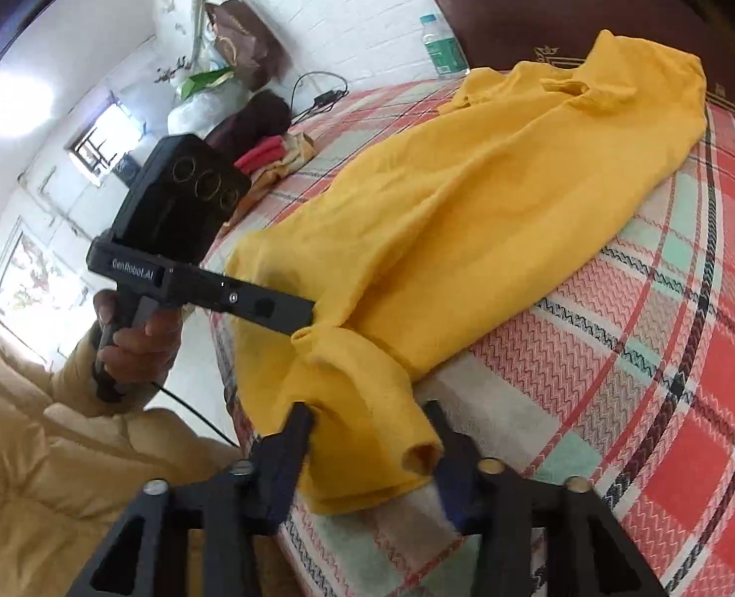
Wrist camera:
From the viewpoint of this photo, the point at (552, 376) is 0.103 metres away.
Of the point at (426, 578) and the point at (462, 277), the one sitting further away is the point at (462, 277).
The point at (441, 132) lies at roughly 0.206 metres from the camera.
